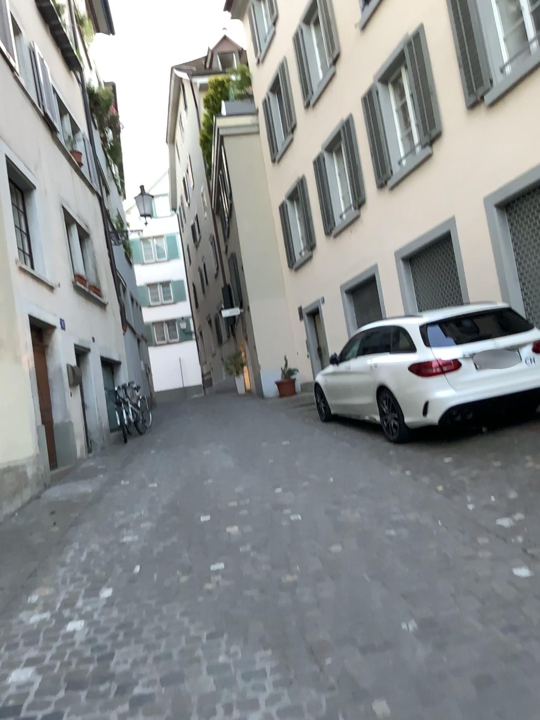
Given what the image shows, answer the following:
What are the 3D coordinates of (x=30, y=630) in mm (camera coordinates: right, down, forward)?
(-1211, 1415, 3061)

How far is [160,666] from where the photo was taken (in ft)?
8.28

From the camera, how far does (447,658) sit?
7.59 ft

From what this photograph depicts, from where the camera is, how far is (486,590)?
2826 millimetres

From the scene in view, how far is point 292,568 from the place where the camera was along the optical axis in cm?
344

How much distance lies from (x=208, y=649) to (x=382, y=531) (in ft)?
5.20

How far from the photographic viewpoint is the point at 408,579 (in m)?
3.08

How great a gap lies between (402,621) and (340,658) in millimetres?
381

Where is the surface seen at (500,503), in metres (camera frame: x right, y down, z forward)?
(1.55, 1.01, 4.02)

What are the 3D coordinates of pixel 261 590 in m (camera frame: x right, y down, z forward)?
(-0.04, 1.26, 3.18)

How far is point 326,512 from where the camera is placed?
4402mm

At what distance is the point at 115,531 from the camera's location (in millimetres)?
4645

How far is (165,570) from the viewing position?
143 inches

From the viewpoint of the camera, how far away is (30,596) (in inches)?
139
